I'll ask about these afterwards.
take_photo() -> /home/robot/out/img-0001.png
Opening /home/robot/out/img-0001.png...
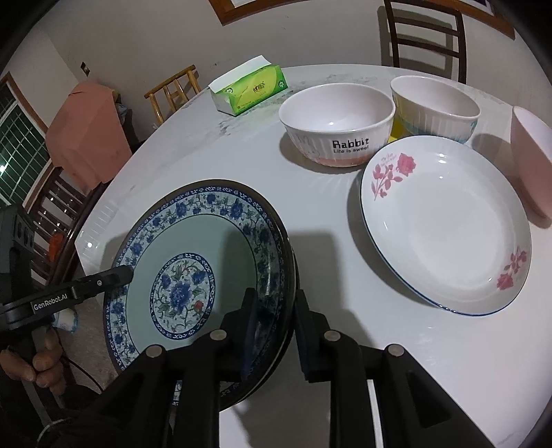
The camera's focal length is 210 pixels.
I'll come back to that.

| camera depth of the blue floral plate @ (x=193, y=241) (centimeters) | 18 |
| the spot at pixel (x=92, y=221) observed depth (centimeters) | 40 |
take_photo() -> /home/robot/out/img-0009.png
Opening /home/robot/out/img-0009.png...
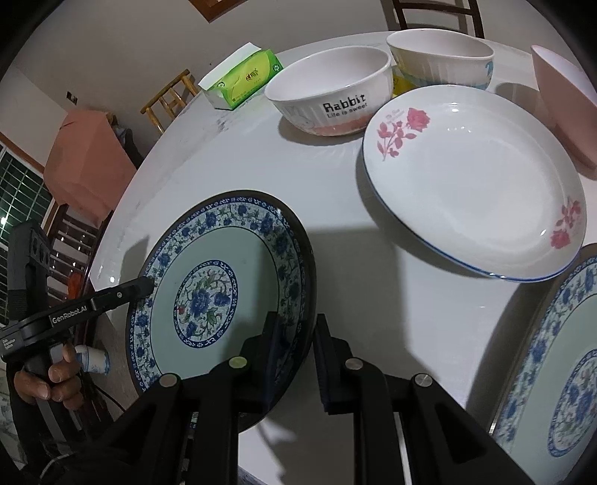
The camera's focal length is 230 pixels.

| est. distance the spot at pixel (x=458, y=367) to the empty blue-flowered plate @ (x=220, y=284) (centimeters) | 17 |
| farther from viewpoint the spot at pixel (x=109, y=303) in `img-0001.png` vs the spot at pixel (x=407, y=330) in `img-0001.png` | spot at pixel (x=109, y=303) in `img-0001.png` |
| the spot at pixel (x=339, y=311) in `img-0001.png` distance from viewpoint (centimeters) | 14 |
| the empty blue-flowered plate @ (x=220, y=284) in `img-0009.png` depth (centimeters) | 17 |
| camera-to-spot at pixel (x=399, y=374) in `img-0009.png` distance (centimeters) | 10 |
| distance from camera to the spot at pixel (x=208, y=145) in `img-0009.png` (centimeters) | 31 |
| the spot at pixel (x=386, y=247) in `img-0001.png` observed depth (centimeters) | 13 |
